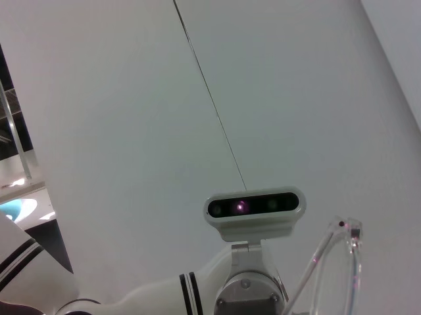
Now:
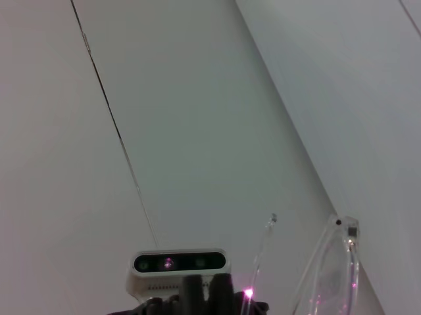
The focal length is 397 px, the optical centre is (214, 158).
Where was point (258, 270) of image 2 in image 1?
[343, 208]
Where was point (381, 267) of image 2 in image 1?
out of view
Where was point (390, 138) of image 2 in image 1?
out of view
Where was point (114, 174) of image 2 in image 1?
[199, 115]
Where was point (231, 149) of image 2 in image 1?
[317, 86]
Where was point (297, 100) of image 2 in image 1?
[392, 30]
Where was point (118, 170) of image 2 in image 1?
[203, 111]
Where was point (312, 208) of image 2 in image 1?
[403, 146]
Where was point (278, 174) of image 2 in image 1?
[367, 112]
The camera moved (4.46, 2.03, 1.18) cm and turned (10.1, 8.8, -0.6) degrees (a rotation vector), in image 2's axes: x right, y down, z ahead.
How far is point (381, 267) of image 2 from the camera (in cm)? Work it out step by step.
In image 1: out of view, so can't triangulate
Estimated depth ≈ 70.0 cm
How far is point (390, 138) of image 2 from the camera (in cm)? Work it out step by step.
In image 1: out of view, so can't triangulate
Estimated depth ≈ 56.9 cm
